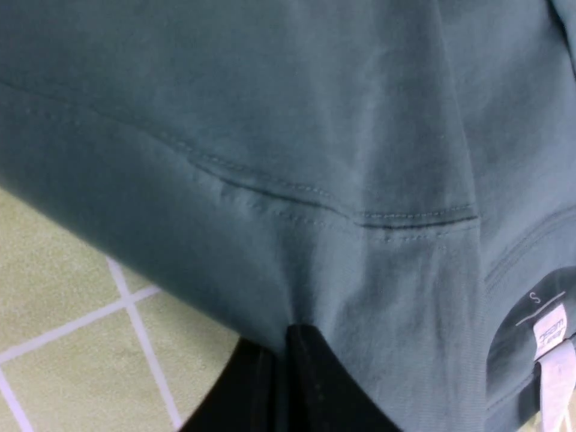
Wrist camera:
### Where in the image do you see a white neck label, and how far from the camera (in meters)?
column 551, row 335, 0.231 m

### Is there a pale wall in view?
No

